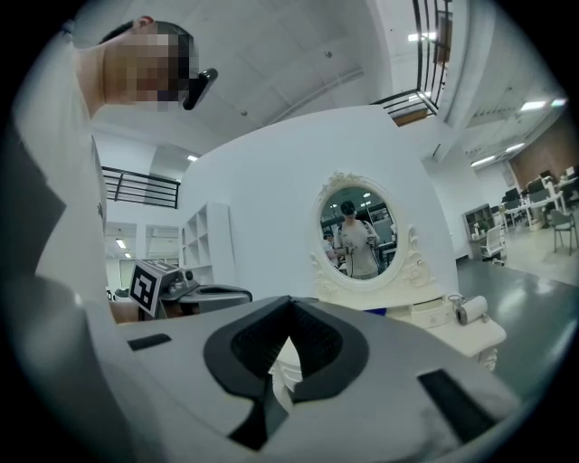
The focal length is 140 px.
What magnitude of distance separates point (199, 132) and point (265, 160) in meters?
4.25

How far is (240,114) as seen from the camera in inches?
139.90

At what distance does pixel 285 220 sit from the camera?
3.425 feet

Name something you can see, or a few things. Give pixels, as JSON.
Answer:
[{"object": "oval mirror", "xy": [359, 234]}, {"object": "roll", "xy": [469, 309]}]

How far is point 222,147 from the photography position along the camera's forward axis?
1787 mm

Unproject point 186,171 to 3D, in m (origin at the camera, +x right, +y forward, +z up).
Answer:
(-2.535, 2.768, 1.403)

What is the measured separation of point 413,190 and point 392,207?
0.16 meters

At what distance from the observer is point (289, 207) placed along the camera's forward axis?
103.1cm

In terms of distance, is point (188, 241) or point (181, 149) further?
point (181, 149)

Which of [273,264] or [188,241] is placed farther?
[188,241]

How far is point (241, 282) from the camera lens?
4.271 ft

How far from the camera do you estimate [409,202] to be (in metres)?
0.58

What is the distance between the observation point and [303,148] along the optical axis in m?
0.98

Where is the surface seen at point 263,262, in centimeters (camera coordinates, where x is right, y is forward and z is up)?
(-22.3, 114.6, -29.8)

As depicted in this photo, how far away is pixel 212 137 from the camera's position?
376.4 cm

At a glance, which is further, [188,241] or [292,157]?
[188,241]

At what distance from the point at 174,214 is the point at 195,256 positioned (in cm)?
235.1

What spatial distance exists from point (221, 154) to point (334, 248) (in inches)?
79.52
